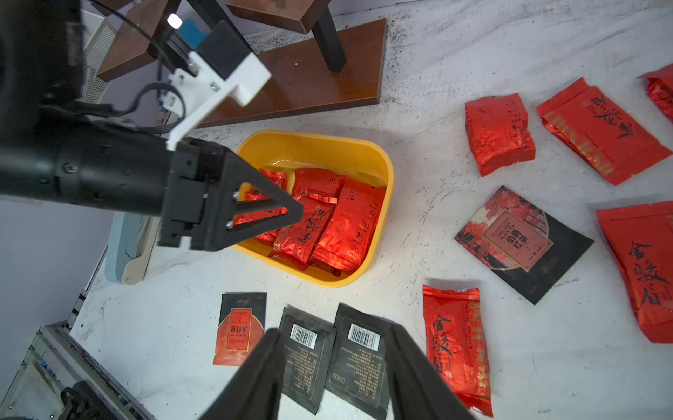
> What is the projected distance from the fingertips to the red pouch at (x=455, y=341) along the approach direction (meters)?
~0.088 meters
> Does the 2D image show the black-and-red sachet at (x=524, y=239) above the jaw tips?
yes
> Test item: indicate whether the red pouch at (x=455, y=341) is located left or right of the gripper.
right
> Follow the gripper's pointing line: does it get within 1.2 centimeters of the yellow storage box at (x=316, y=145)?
no
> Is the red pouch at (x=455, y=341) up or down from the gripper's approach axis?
down
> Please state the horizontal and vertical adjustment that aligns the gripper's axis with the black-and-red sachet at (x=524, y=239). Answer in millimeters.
right by 198 millimeters, down by 51 millimeters
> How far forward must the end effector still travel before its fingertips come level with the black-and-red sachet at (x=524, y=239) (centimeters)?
~14.3 centimeters
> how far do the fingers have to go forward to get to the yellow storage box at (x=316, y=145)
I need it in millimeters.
~263 millimeters
